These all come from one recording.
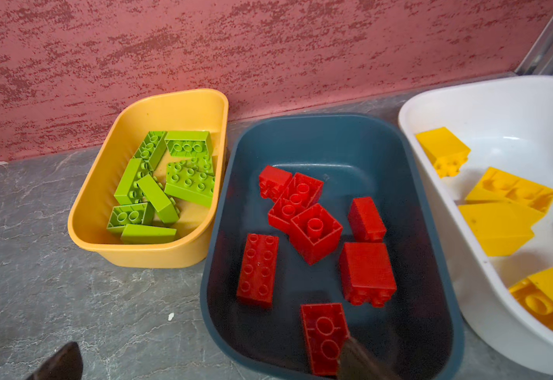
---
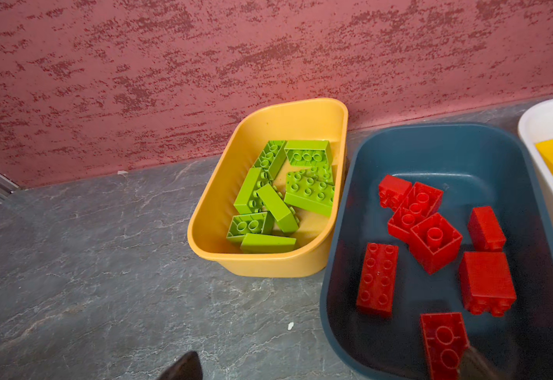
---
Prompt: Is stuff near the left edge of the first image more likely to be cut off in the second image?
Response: No.

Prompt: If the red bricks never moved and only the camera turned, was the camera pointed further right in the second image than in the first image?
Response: No.

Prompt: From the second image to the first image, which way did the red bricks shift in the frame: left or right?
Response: Left.

